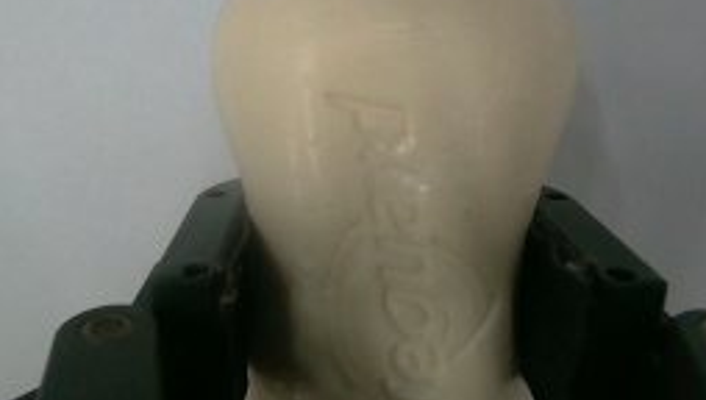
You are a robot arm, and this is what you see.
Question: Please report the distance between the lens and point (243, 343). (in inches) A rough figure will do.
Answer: 3 in.

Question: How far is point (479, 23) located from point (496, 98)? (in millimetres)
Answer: 8 mm.

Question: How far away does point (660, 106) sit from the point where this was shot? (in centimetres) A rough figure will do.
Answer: 14 cm.

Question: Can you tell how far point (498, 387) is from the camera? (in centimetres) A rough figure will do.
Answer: 8 cm.

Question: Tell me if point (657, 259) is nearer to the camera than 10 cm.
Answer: No.

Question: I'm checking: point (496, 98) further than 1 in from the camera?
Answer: Yes.

